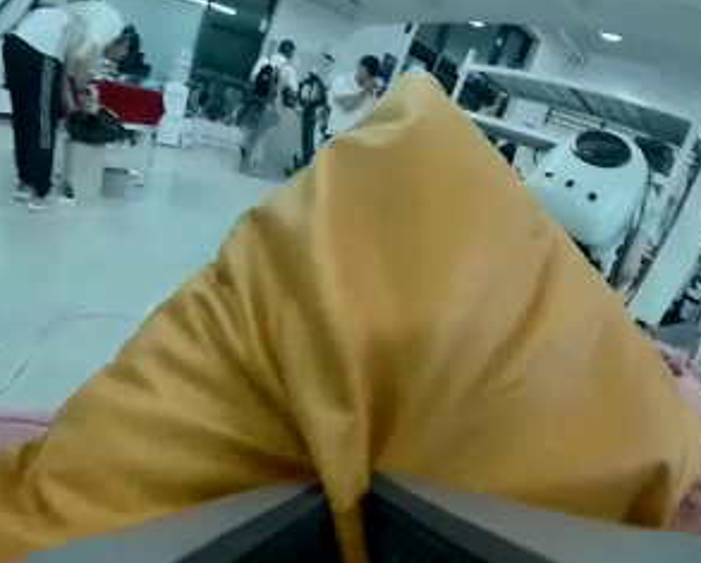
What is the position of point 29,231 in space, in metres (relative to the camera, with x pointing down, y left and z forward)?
(-0.296, 1.721, 1.561)

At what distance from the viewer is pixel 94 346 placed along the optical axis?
43.67 inches

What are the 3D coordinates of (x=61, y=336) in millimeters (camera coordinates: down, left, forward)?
(185, 1037, 1076)

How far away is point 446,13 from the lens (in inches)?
152.16

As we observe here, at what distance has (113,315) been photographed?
1285 millimetres

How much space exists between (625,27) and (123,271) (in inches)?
161.69

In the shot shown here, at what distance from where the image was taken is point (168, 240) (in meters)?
2.01

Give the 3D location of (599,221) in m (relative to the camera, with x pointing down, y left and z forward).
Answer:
(-0.173, -0.686, 0.888)

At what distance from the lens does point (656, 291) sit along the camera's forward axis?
2.09m

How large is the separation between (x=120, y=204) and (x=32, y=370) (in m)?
1.65

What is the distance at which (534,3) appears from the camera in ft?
9.13

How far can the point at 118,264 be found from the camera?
160.9cm

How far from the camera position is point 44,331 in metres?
1.06

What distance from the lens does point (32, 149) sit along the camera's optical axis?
1.68 m
